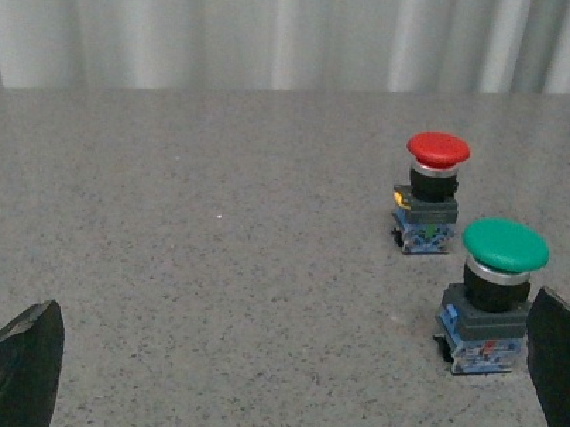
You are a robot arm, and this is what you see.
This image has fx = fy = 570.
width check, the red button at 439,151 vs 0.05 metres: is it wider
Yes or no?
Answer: No.
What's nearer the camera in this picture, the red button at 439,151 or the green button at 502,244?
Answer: Between the red button at 439,151 and the green button at 502,244, the one closer to the camera is the green button.
